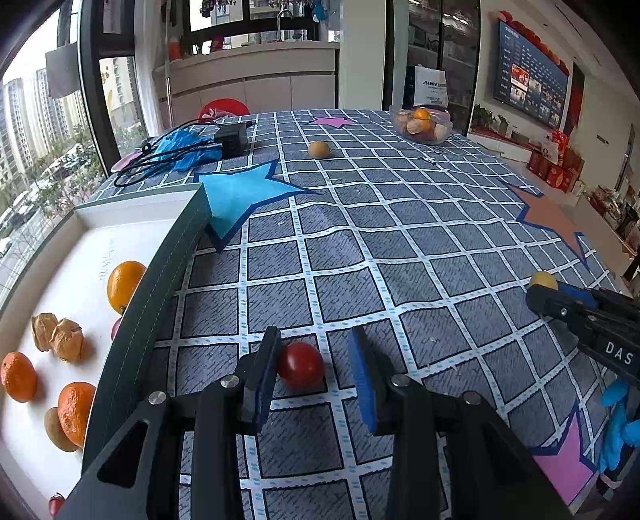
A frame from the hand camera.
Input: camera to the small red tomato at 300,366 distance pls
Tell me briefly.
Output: The small red tomato at 300,366 sits about 3.8 inches away.
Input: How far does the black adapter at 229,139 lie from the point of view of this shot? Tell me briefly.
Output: Somewhere near 11.7 inches.
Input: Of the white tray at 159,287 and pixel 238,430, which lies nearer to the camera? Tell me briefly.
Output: The nearer one is pixel 238,430.
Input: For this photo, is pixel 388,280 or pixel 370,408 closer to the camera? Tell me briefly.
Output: Pretty sure it's pixel 370,408.
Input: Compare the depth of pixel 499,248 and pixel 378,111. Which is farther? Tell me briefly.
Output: Pixel 378,111 is further.
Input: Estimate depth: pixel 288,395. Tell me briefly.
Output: Close to 4.1 inches.
